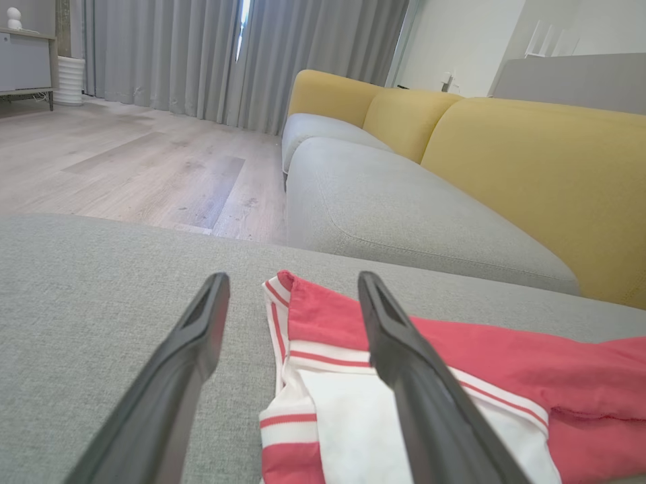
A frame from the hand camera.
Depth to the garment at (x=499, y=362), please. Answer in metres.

I'd say 0.226m.

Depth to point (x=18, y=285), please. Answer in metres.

I'd say 0.218m.

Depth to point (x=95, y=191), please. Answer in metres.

I'd say 1.226m.

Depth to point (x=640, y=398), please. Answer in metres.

I'd say 0.231m.

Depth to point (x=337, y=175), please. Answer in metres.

I'd say 0.889m.

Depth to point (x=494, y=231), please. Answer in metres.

I'd say 0.743m.

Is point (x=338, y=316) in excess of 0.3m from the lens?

No

